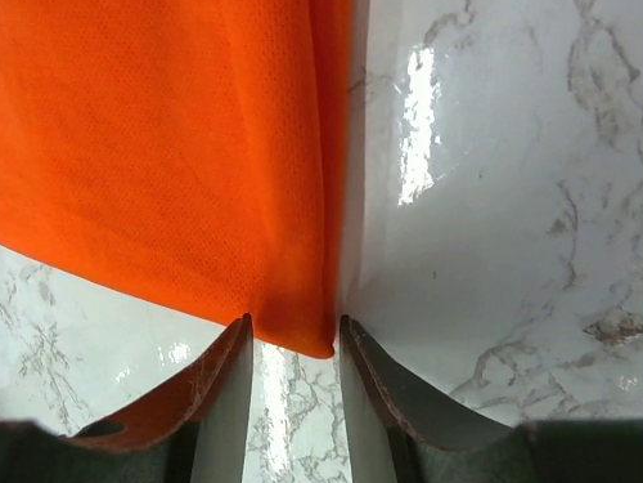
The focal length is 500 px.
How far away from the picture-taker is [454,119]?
4.52 inches

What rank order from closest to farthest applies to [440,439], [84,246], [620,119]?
[440,439] < [620,119] < [84,246]

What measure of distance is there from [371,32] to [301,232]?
53 millimetres

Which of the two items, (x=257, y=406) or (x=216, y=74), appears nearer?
(x=216, y=74)

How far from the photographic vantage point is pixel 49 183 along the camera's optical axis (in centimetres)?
19.9

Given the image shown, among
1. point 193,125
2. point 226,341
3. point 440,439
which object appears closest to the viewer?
point 440,439

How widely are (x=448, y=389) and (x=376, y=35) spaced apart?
0.311 ft

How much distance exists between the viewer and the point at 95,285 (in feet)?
0.719

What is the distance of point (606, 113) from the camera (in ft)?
0.327

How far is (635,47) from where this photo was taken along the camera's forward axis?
0.094 m

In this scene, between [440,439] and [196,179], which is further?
[196,179]

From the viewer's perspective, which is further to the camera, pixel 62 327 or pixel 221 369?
pixel 62 327

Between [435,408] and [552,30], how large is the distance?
0.075m

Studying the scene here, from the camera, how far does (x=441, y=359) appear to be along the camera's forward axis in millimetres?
138

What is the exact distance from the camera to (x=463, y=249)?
124 mm

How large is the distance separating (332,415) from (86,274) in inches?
4.88

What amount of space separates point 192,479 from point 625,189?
0.315 feet

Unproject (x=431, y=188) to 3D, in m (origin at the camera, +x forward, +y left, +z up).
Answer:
(0.123, -0.026, 0.013)

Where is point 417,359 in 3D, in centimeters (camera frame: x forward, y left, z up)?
(14.3, -2.7, -3.4)

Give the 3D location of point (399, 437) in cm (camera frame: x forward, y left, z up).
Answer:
(6.7, -1.0, -2.6)

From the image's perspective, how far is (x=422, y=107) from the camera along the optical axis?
0.386ft

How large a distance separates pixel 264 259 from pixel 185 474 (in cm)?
9.5

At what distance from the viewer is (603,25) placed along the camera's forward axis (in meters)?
0.095
